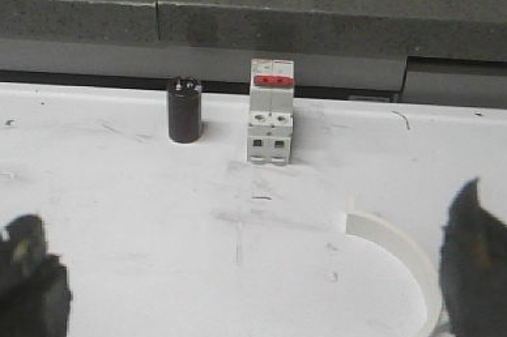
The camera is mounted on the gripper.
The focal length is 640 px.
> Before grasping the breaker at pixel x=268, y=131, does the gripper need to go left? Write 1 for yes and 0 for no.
0
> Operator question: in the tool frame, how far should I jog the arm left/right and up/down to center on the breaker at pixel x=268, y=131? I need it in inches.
0.8 inches right; 5.8 inches down.
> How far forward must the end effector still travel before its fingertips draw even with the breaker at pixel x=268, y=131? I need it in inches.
14.5 inches forward.
